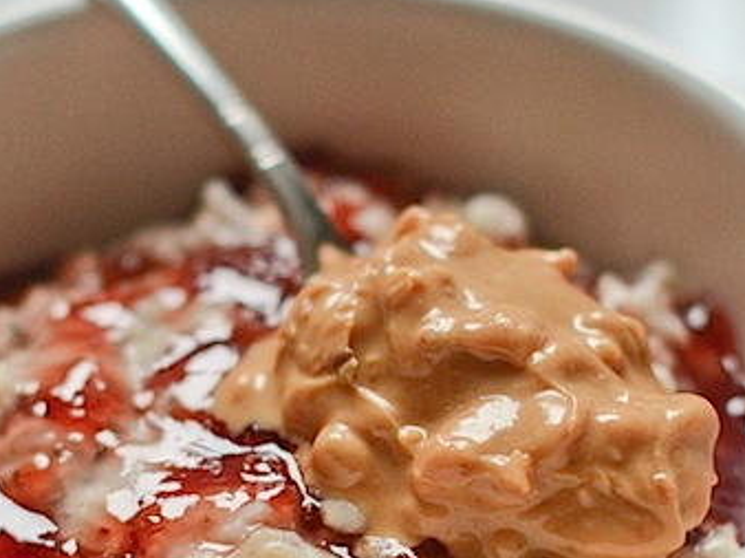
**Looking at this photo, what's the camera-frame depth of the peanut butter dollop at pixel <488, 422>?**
Around 0.382m.

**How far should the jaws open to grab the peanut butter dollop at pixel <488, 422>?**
The peanut butter dollop at pixel <488, 422>: about 0.053m.

